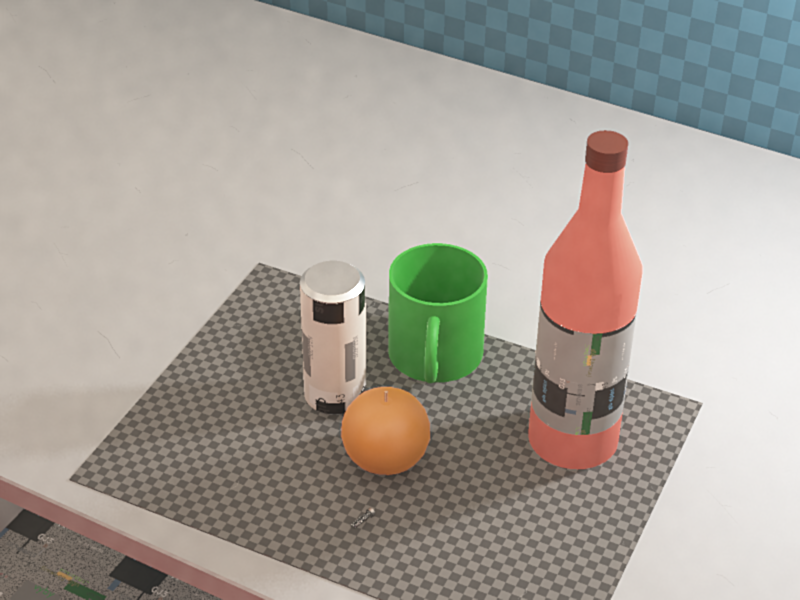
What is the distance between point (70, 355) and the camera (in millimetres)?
1390

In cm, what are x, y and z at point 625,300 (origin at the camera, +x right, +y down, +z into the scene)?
(17.1, 0.0, 117.9)

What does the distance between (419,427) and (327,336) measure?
10.7 cm

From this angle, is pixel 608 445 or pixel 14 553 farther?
pixel 14 553

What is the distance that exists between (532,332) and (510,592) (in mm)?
306

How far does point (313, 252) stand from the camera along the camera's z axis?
150.7 cm

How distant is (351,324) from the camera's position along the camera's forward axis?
1.268 m

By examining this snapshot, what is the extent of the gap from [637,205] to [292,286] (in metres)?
0.368

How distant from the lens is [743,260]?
1.505 meters

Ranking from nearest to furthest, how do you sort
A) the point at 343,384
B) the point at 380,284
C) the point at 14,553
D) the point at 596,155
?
the point at 596,155, the point at 343,384, the point at 380,284, the point at 14,553

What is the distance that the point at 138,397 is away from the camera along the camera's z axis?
1350 mm

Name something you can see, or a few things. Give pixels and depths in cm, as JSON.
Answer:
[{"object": "mug", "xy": [437, 328], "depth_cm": 130.5}, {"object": "bottle", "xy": [587, 319], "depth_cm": 118.2}]

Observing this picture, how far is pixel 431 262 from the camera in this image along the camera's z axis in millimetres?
1383

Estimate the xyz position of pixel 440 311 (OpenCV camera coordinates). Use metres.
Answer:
(0.034, 0.010, 1.312)

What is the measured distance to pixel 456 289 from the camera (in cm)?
139.8

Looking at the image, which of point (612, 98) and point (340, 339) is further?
point (612, 98)

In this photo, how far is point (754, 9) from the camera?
157.3 centimetres

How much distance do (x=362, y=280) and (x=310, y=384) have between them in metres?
0.111
